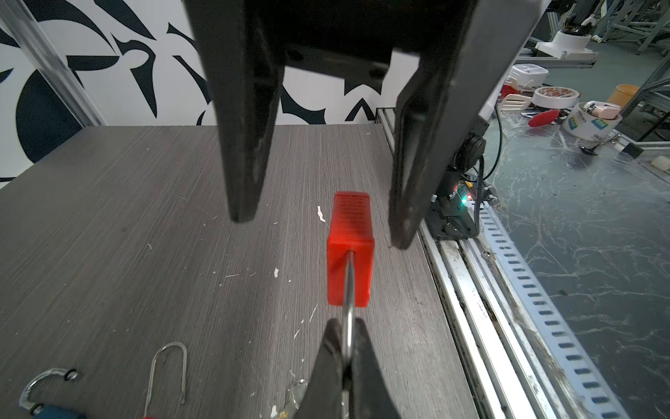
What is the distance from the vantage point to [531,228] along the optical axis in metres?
0.37

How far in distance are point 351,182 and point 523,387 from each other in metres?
0.34

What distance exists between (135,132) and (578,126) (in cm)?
103.5

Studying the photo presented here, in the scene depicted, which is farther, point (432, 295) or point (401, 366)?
point (432, 295)

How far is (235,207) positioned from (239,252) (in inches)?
11.32

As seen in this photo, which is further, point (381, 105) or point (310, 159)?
point (381, 105)

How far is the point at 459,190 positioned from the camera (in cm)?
42.6

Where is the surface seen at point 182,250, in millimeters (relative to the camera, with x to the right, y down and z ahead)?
(-229, 67, 332)

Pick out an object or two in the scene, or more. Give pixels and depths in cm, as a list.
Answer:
- red block-shaped padlock (349, 254): 9.8 cm

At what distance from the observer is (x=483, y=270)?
32.0 cm

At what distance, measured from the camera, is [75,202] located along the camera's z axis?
1.275ft

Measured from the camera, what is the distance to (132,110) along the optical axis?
59.4cm

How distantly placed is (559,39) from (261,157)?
53.86 inches

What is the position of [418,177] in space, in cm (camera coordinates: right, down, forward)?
(2.4, -0.7, 7.6)

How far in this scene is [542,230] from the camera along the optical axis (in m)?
0.37

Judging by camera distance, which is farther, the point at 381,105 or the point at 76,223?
the point at 381,105

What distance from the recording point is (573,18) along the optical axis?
3.009ft

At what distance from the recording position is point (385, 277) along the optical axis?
1.030 feet
